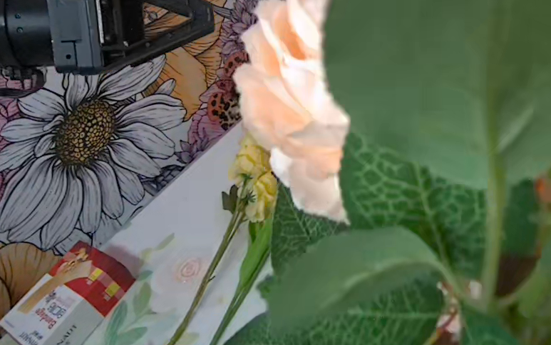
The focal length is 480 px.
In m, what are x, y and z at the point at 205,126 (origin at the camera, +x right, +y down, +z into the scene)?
(-0.123, -0.084, 0.932)

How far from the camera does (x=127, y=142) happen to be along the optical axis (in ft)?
2.784

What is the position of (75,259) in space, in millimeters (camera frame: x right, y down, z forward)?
(-262, 103, 733)

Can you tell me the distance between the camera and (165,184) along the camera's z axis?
920 mm

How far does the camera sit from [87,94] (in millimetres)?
785

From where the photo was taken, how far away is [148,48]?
0.361m

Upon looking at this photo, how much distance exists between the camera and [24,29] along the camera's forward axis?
1.145 feet

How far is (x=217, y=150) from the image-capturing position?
842 mm

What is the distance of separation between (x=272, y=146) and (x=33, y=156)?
72.0 centimetres

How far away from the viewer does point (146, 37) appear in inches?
14.37

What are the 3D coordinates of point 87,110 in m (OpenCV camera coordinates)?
(-0.279, -0.095, 0.793)

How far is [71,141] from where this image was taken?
0.793 m

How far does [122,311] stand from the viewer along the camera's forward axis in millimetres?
696
